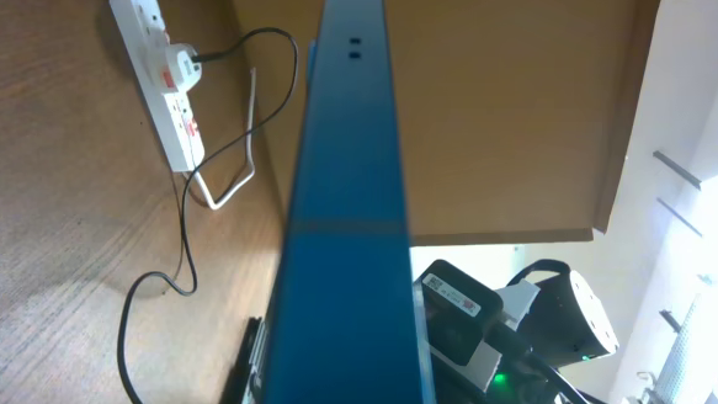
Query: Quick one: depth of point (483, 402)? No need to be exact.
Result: 22 centimeters
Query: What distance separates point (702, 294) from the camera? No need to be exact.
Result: 242 centimeters
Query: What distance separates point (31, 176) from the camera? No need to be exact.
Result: 30 centimeters
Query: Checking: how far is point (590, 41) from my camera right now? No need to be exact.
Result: 77 centimeters
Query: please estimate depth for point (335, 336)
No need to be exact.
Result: 5 centimeters
